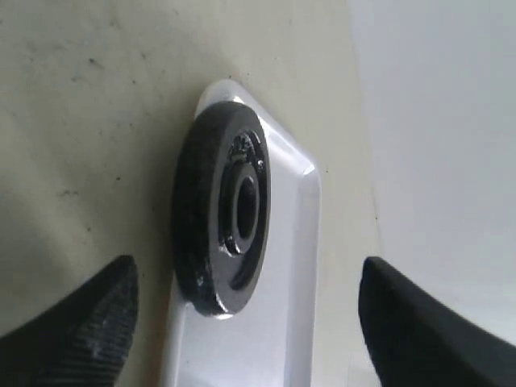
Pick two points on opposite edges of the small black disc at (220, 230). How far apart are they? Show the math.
True span ≈ 8.2 cm
Opposite edges: (220, 102), (220, 315)
Apparent span = 315 - 102 = 213 px
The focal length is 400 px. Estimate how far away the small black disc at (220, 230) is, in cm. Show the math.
Distance = focal length × true span / apparent span = 400 × 8.2 / 213 = 15.4 cm
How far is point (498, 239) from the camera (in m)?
0.712
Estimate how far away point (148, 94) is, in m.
0.151
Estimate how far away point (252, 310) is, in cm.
23.2
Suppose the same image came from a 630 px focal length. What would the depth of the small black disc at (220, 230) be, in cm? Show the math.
Distance = focal length × true span / apparent span = 630 × 8.2 / 213 = 24.3 cm
